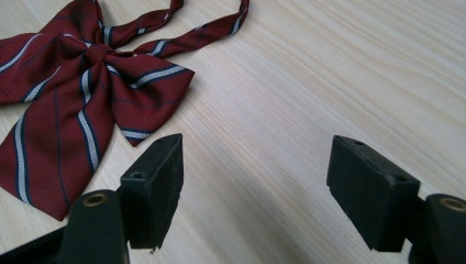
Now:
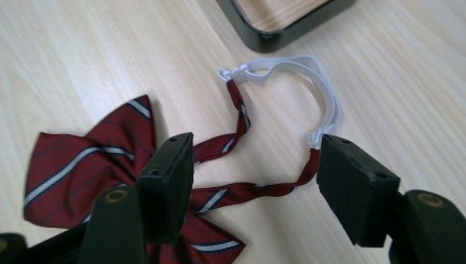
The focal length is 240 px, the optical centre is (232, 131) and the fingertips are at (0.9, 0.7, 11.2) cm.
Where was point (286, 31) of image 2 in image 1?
out of view
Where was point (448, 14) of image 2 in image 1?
out of view
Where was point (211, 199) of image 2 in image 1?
[156, 46]
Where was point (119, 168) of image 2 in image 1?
[68, 39]
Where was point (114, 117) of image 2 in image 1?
[63, 12]
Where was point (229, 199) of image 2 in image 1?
[175, 45]
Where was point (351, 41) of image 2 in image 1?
out of view
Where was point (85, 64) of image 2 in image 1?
out of view
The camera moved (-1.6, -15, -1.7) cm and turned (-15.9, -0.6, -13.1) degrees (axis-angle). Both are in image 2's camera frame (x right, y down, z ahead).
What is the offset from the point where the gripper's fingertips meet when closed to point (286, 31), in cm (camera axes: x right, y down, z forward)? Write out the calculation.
Same point in image 1: out of view, so can't triangulate
Estimated depth ≈ 14.3 cm
Right of the camera = (x - centre x) × depth / focal length = (286 - 232) × 14.3 / 240 = 3.2 cm
Down from the camera = (y - centre y) × depth / focal length = (31 - 131) × 14.3 / 240 = -6.0 cm
From the fingertips = (right, down, depth) - fingertips = (3.2, -6.0, 14.3) - (0.9, 0.7, 11.2) = (2.3, -6.7, 3.1) cm
Would closing now pinch that exact spot? no
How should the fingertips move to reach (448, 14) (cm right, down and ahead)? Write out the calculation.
Same point in image 1: out of view, so can't triangulate
Estimated depth ≈ 17.0 cm
Right of the camera = (x - centre x) × depth / focal length = (448 - 232) × 17.0 / 240 = 15.3 cm
Down from the camera = (y - centre y) × depth / focal length = (14 - 131) × 17.0 / 240 = -8.3 cm
From the fingertips = (right, down, depth) - fingertips = (15.3, -8.3, 17.0) - (0.9, 0.7, 11.2) = (14.4, -9.0, 5.8) cm
Would closing now pinch that exact spot? no
